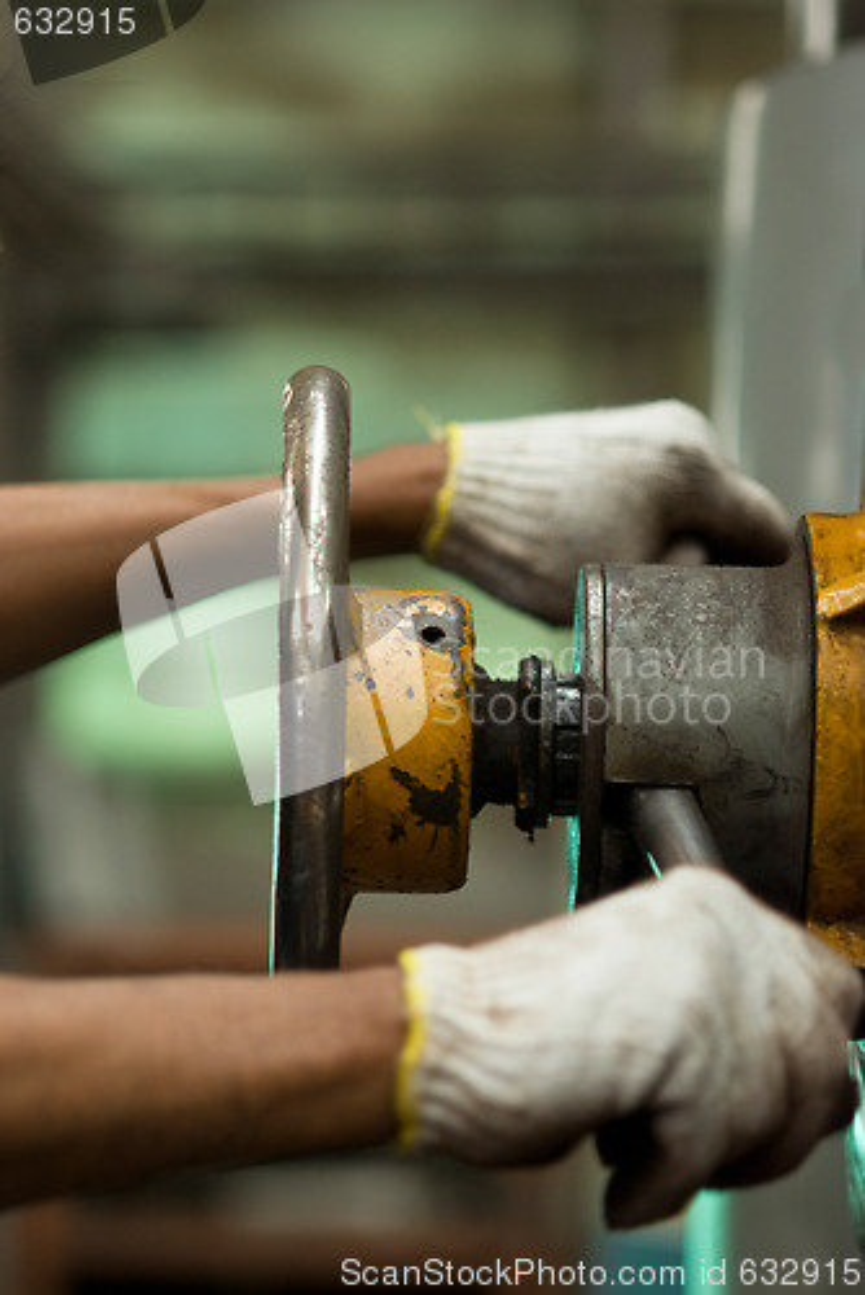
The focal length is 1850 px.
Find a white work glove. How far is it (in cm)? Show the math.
Location: (591, 501)
Edge pixels: (436, 511), (762, 488)
Span in the image = sqrt((762 - 436)**2 + (511 - 488)**2) = 327 px
Real span ~ 17.9 cm
Distance = focal length * real span / span in the image = 1850 * 17.9 / 327 = 101.3 cm
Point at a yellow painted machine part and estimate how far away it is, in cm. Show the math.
Location: (407, 744)
Edge pixels: (402, 889), (415, 594)
Span in the image = sqrt((415 - 402)**2 + (889 - 594)**2) = 295 px
Real span ~ 12.6 cm
Distance = focal length * real span / span in the image = 1850 * 12.6 / 295 = 79.0 cm
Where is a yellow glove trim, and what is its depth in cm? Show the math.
Location: (410, 1047)
Edge pixels: (407, 1148), (413, 949)
Span in the image = sqrt((413 - 407)**2 + (1148 - 949)**2) = 199 px
Real span ~ 7.3 cm
Distance = focal length * real span / span in the image = 1850 * 7.3 / 199 = 67.9 cm
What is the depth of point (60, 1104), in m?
0.65
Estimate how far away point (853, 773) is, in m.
0.78
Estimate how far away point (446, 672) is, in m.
0.80
